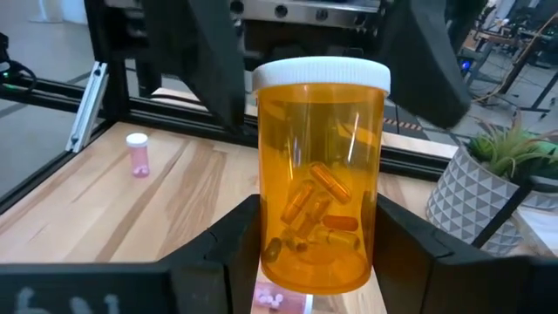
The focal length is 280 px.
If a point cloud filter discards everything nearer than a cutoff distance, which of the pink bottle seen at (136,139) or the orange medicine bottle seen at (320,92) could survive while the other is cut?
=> The pink bottle.
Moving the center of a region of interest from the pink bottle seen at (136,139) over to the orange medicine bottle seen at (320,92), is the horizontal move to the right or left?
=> Right.
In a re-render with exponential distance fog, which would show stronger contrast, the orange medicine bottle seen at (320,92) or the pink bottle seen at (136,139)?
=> The orange medicine bottle.
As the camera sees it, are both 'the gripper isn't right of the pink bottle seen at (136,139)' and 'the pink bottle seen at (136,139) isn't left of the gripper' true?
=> No.
